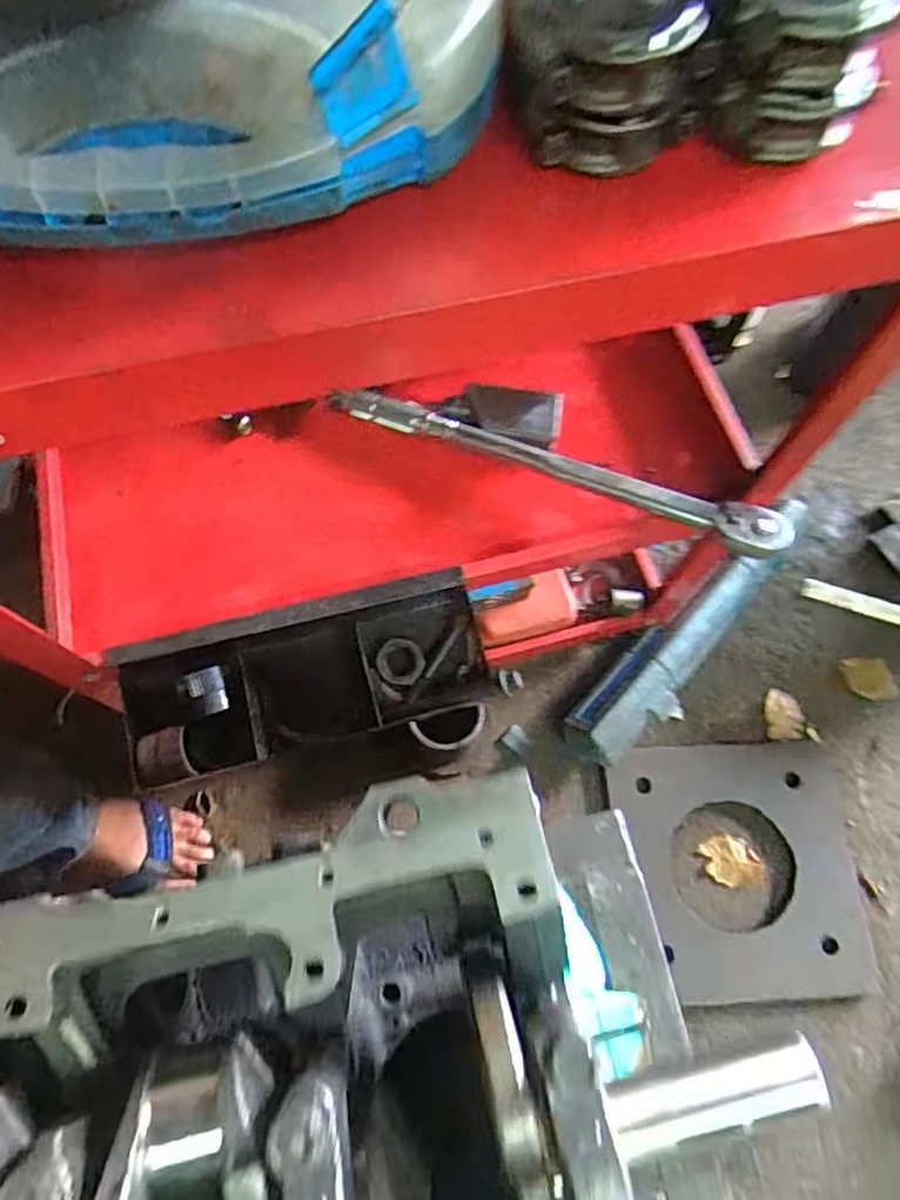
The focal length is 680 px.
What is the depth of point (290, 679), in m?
0.548
